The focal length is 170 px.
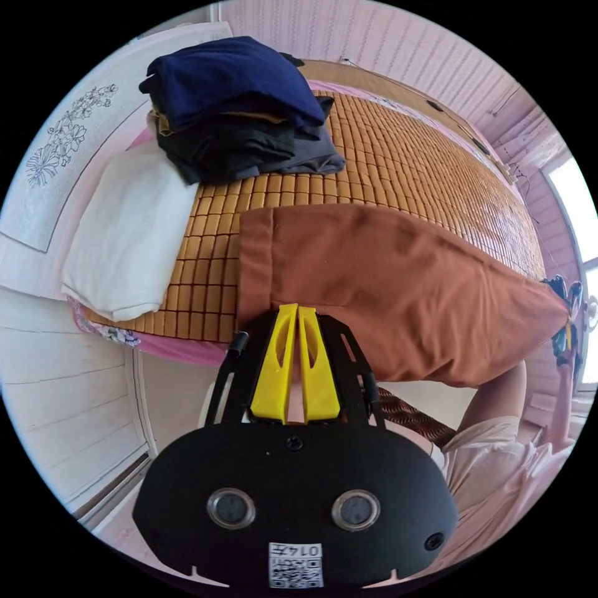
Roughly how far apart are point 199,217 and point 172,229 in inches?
3.55

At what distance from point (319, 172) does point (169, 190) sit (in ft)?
1.08

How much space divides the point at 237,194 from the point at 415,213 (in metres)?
0.45

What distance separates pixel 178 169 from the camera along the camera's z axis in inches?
8.83

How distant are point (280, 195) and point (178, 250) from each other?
24.5 centimetres

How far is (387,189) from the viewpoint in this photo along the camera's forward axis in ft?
1.21

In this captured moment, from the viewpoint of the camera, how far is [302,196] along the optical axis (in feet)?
1.12

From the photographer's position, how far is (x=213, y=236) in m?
0.33

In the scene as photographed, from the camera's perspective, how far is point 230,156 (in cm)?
24.5

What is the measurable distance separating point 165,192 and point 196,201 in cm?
11.3

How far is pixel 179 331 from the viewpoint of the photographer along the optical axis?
29.9 centimetres

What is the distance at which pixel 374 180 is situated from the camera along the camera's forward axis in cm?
37.1

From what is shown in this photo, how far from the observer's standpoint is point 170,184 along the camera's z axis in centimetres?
22.4

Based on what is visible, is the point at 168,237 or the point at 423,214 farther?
the point at 423,214

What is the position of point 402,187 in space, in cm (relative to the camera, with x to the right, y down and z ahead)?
(28.5, -33.2, 37.7)

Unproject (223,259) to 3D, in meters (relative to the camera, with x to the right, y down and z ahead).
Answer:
(-0.154, -0.091, 0.322)

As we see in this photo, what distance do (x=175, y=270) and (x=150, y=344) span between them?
178mm

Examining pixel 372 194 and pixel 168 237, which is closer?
pixel 168 237

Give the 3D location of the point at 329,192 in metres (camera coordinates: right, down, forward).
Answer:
(0.065, -0.255, 0.347)

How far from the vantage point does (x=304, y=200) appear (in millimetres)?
341
